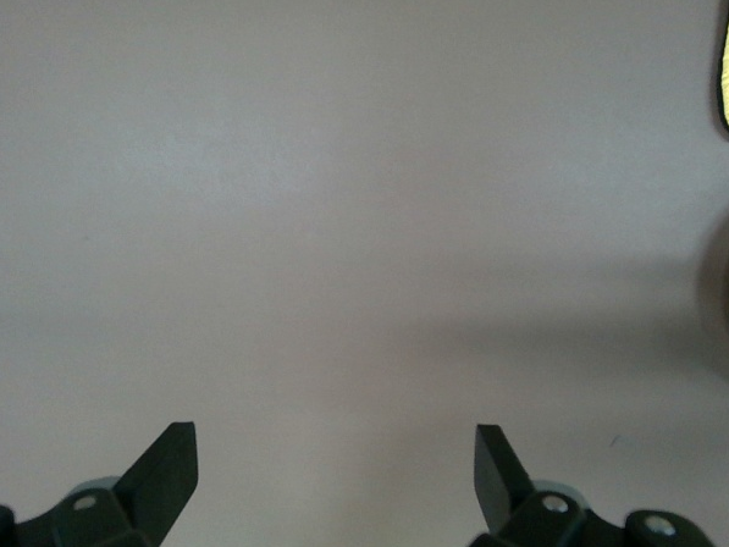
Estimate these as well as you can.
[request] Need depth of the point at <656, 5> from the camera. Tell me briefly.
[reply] 56.0 cm from the camera.
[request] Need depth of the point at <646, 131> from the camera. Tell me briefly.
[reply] 58.1 cm from the camera.
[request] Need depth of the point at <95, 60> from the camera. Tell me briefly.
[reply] 58.2 cm from the camera.
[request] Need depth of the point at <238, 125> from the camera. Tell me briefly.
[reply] 58.9 cm from the camera.
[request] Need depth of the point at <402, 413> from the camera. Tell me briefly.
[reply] 64.0 cm from the camera.
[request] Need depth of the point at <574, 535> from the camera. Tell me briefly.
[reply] 9.7 cm from the camera.
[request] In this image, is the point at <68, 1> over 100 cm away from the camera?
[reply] no
